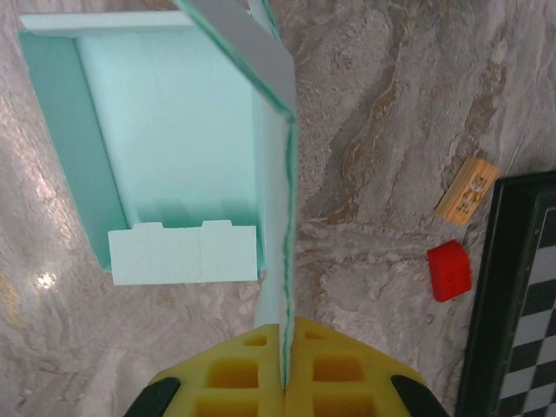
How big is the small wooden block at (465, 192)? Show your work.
True size: about 5.9 cm
Endpoints: (449, 219), (485, 161)
Apparent size = sqrt((485 - 449)^2 + (219 - 161)^2) = 68 px
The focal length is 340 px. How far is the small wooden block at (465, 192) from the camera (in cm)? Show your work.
Distance from the camera = focal length * true size / apparent size = 340 * 5.9 / 68 = 29.5 cm
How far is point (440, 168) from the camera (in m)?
0.303
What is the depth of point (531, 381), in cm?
38.9
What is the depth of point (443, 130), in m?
0.289
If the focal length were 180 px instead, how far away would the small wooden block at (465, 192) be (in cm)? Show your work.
Distance from the camera = focal length * true size / apparent size = 180 * 5.9 / 68 = 15.6 cm
